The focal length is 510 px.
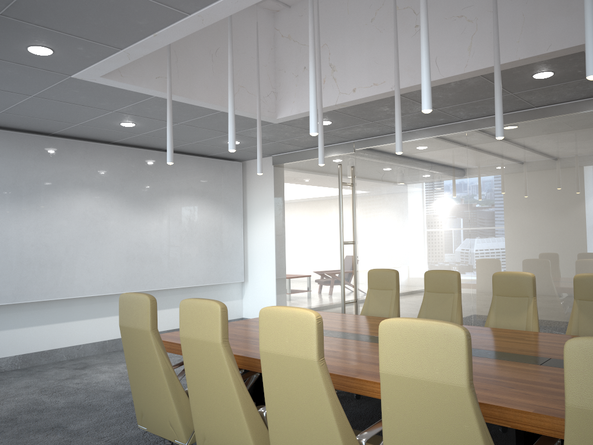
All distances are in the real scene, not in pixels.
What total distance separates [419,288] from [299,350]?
5.66 meters

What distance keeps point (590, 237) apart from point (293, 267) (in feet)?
16.8

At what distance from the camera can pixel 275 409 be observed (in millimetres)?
2989

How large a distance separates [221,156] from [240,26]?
12.3 ft

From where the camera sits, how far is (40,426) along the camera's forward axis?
5.08m

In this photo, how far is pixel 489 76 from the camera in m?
5.54

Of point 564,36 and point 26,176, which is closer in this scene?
point 564,36

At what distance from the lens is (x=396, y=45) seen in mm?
5168

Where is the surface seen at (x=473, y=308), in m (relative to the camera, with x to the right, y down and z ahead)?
(2.58, 1.25, 7.48)

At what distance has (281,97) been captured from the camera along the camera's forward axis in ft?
23.4

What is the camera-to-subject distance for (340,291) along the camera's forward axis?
29.8 feet

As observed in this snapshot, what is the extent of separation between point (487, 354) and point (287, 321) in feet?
6.09

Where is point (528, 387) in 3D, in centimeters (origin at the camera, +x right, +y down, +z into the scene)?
(134, 95, 298)

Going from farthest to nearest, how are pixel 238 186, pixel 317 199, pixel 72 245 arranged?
pixel 238 186
pixel 317 199
pixel 72 245

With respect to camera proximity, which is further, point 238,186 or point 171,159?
point 238,186

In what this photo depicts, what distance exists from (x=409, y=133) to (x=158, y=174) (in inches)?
174

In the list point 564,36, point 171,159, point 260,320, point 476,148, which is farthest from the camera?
point 476,148

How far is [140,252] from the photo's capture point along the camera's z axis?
8.86 m

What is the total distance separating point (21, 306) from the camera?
7.58m

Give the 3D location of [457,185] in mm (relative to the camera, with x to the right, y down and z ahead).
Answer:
(2402, -558, 7676)

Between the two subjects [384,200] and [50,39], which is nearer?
[50,39]

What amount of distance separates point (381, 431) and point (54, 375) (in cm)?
473

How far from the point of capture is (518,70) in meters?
5.37
